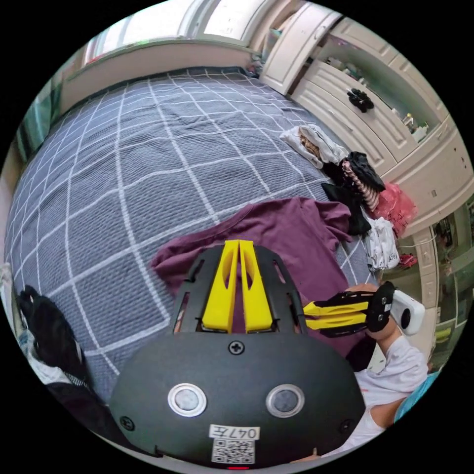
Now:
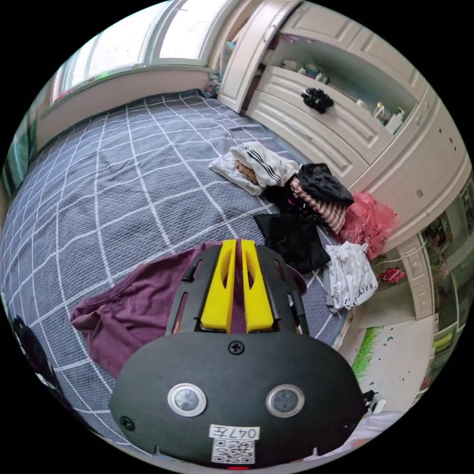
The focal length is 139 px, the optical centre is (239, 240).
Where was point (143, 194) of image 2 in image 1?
[231, 146]
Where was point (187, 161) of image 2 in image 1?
[261, 128]
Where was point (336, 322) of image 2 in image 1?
[373, 281]
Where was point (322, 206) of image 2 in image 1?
[364, 186]
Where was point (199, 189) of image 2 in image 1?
[279, 153]
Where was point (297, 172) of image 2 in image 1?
[347, 156]
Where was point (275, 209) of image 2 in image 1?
[332, 182]
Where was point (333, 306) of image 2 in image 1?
[372, 266]
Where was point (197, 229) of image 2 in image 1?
[287, 184]
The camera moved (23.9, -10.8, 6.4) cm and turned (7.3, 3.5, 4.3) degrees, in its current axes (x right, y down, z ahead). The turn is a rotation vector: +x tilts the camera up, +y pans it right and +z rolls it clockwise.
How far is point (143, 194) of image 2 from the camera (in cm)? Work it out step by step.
Same point in image 1: (231, 146)
Lens distortion: too large to triangulate
Estimated depth ≈ 37.3 cm
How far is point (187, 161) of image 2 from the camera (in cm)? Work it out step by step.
Same point in image 1: (261, 128)
Lens distortion: too large to triangulate
Estimated depth ≈ 48.5 cm
